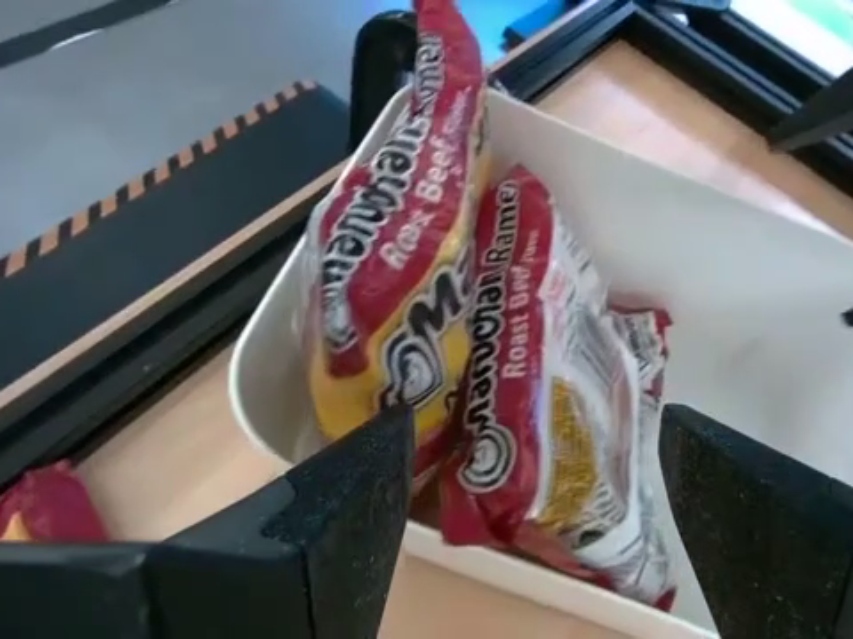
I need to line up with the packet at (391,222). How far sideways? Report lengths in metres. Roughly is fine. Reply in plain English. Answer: 0.03 m left.
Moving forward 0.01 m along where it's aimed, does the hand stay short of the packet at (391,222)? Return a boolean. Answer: True
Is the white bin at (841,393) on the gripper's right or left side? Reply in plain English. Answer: Hmm, right.
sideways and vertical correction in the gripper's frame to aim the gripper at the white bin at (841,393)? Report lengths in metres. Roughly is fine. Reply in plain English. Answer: You'd move 0.13 m right and 0.05 m down.
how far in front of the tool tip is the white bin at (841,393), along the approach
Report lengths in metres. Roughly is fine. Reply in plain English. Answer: Looks like 0.10 m.
